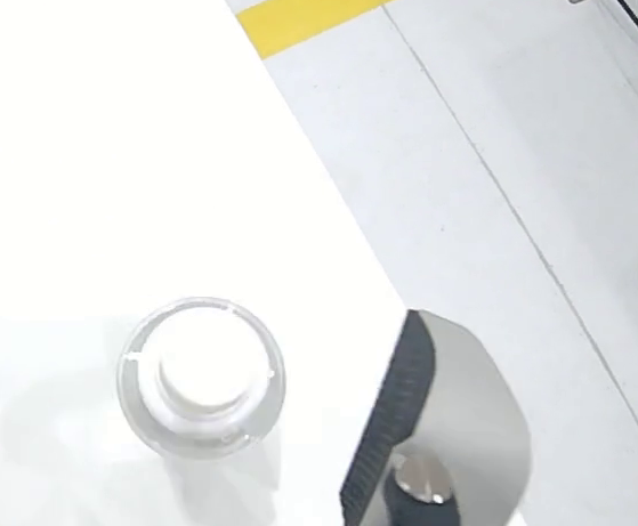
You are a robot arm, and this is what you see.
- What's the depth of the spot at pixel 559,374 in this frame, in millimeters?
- 901 millimeters
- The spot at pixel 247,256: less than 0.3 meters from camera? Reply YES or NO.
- YES
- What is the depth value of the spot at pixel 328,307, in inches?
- 9.0 inches
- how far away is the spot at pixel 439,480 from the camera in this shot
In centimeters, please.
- 8.4 centimeters
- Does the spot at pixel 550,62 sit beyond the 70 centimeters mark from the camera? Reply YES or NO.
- YES
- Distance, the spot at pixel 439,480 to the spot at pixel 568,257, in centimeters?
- 94.8 centimeters
